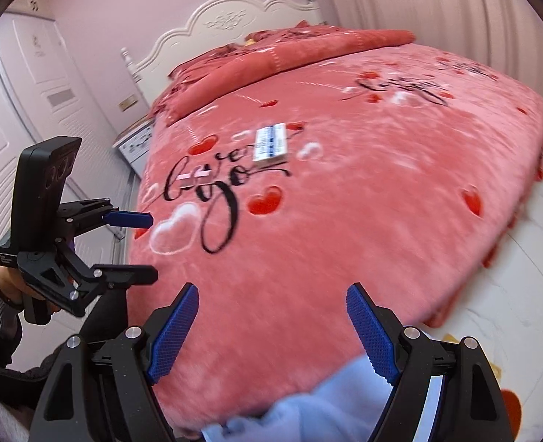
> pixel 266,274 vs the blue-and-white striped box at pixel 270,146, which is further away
The blue-and-white striped box at pixel 270,146.
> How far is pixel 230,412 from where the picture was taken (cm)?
17.6 cm.
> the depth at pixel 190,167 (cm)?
46.2 cm.
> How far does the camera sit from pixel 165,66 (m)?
1.478 m.
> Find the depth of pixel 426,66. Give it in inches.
23.7 in.
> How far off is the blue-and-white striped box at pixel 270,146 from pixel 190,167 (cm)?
19.2 cm.
